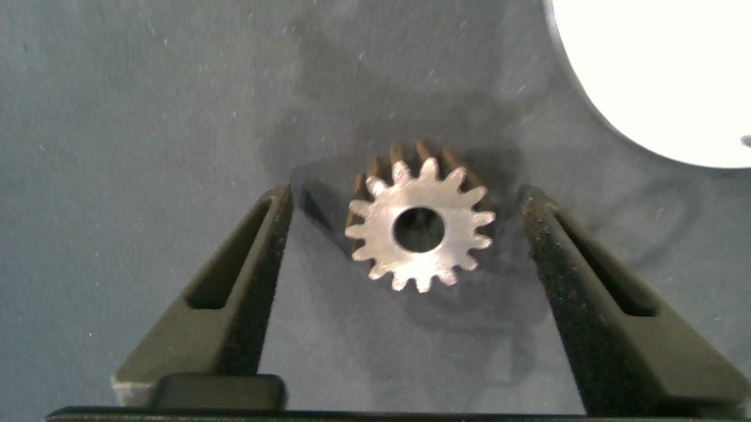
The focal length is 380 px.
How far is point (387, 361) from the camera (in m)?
0.160
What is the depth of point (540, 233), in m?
0.107
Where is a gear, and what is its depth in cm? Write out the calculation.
Position in the image: (434, 194)
Endpoints: (401, 161), (435, 276)
Apparent size = √((435 − 401)² + (276 − 161)²) = 120 px
True size ≈ 3.6 cm
Distance = focal length × true size / apparent size = 380 × 3.6 / 120 = 11.4 cm
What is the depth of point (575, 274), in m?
0.087
